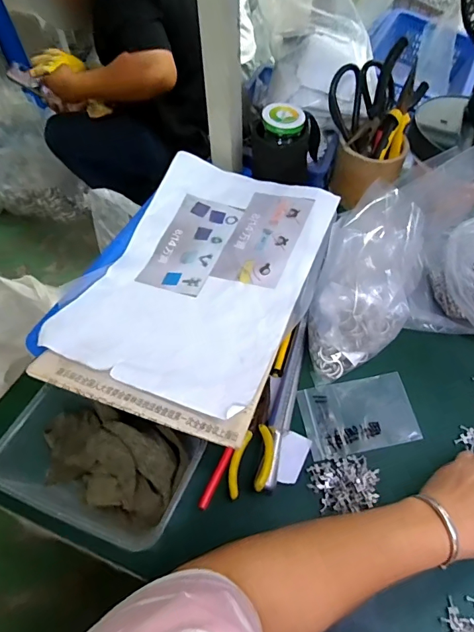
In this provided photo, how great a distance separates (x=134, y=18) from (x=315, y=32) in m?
0.674

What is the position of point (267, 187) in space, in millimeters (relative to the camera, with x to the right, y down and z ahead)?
(40, -156, 501)

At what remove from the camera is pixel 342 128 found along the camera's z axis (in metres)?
0.565

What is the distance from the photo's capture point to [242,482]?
15.64 inches

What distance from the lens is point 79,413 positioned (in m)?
0.431

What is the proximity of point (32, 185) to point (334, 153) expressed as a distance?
133.2cm

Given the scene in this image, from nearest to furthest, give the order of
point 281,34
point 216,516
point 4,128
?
point 216,516 < point 281,34 < point 4,128

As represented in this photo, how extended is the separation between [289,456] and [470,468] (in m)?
0.170

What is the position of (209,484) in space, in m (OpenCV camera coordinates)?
(-0.025, 0.163, 0.395)

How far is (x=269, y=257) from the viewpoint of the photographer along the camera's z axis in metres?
0.433

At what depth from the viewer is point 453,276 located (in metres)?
0.470

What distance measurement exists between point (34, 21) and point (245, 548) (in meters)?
2.328

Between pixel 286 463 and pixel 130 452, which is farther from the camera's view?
pixel 286 463

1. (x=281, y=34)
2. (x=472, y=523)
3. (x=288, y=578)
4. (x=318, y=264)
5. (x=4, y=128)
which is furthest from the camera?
(x=4, y=128)

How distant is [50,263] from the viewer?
150.0 centimetres

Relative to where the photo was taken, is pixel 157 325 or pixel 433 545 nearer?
pixel 433 545

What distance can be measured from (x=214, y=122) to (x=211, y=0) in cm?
11.9

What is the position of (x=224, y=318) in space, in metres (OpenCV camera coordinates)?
(-0.011, 0.003, 0.407)

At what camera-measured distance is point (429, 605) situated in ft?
1.098

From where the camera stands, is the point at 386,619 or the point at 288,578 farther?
the point at 386,619

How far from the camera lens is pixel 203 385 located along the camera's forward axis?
1.176 feet

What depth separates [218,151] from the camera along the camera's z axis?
0.524m

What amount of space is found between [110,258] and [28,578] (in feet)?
3.219
